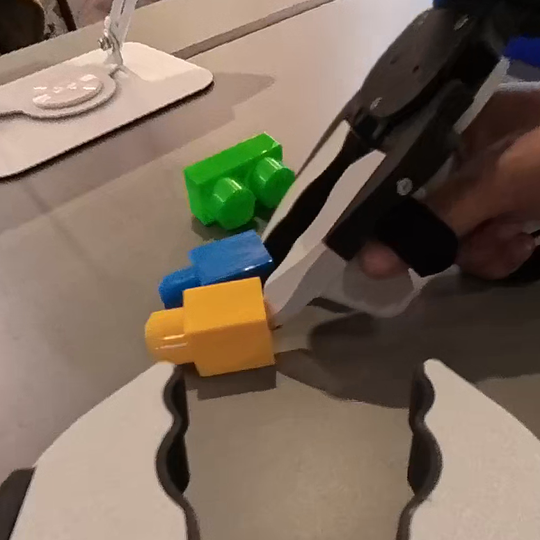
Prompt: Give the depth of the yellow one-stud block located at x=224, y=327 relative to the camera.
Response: 9.3 inches.

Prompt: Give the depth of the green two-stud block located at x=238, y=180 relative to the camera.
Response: 13.7 inches.

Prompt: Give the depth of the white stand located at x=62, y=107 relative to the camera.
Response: 19.8 inches.

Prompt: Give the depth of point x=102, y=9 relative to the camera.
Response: 138.2 inches.

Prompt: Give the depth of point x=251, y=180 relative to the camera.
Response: 13.9 inches.

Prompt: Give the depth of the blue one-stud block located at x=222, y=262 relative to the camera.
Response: 10.7 inches.

